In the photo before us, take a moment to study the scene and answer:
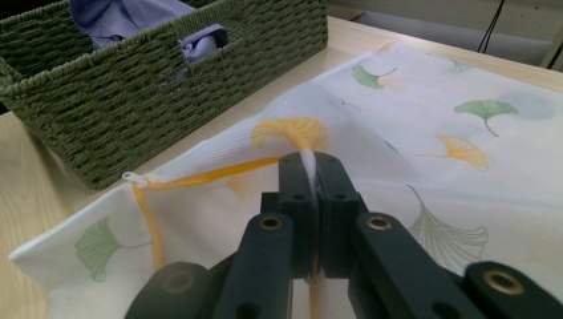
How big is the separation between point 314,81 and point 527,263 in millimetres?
282

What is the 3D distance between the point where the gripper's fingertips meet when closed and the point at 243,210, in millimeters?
122

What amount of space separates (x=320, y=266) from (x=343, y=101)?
283mm

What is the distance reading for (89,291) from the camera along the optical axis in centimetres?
21.6

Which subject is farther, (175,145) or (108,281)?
(175,145)

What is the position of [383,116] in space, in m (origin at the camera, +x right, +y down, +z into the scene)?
(0.112, -0.047, 0.317)

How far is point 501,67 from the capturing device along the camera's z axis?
0.347 meters

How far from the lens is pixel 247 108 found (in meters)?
0.368

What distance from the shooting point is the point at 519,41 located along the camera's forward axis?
1075mm

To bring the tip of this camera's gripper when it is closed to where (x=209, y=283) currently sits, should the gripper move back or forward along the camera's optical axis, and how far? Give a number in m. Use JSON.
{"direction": "back", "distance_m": 0.056}

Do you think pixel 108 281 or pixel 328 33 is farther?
pixel 328 33

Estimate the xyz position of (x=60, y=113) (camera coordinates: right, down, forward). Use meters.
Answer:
(-0.192, -0.040, 0.249)

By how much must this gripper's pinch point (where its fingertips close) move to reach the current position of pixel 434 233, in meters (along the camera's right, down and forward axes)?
(0.107, 0.049, 0.104)

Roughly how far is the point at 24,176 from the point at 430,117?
0.469 meters

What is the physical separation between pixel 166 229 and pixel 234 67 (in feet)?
0.684

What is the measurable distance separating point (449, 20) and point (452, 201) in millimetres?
1277

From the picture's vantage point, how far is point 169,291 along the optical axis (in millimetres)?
54

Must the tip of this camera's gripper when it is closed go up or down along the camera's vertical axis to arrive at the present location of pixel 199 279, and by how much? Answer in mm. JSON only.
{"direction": "down", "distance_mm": 17}

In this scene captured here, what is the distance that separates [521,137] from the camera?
0.890 ft

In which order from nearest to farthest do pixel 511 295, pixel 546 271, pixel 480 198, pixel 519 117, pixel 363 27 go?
pixel 511 295, pixel 546 271, pixel 480 198, pixel 519 117, pixel 363 27

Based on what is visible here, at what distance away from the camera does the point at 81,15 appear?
1.203 feet

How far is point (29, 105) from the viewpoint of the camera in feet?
0.764

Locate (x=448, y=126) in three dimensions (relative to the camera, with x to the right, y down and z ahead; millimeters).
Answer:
(171, -33, 293)

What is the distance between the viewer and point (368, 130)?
30.0 centimetres

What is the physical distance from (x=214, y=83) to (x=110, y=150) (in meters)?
0.133

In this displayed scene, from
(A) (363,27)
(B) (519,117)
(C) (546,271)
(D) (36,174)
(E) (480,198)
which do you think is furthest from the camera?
(A) (363,27)
